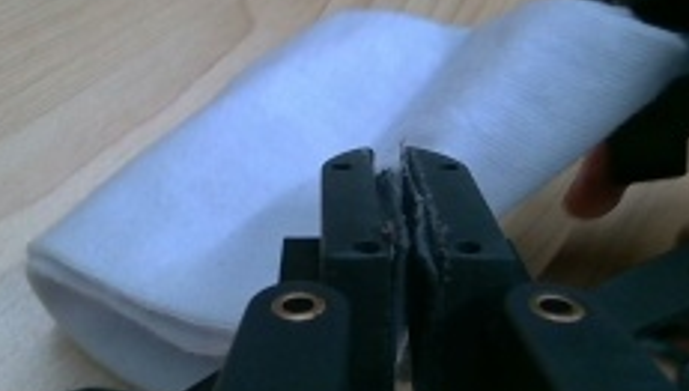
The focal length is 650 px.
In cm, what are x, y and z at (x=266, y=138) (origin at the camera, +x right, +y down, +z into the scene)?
(-1.6, -1.2, 13.5)

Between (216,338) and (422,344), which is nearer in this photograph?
(422,344)

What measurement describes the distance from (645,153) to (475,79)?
0.197 feet

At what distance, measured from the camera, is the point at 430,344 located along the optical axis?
0.080 m

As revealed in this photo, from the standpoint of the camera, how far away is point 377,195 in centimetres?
9.5

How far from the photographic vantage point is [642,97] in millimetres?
126

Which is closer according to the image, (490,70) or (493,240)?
(493,240)

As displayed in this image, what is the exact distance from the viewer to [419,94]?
148 millimetres

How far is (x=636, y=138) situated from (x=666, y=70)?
43 millimetres

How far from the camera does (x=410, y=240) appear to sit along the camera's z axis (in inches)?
3.65

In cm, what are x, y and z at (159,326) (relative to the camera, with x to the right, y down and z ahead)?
(-3.1, 2.2, 10.8)

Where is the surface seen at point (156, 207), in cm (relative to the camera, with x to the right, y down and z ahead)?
(-3.5, 0.2, 11.9)

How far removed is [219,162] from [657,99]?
0.089 metres

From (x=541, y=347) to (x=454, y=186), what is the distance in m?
0.034

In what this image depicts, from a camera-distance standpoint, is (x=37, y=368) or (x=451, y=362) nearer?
(x=451, y=362)

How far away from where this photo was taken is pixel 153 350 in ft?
0.388

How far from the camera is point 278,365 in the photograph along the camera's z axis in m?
0.062

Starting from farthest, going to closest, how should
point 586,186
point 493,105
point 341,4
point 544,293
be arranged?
point 341,4 → point 586,186 → point 493,105 → point 544,293

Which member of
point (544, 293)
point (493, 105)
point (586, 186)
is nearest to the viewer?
point (544, 293)

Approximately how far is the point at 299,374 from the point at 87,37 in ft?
0.510

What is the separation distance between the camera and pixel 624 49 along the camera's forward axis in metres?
0.121

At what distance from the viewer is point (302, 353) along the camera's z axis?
6.4 centimetres

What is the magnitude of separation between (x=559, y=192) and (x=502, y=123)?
8.7cm
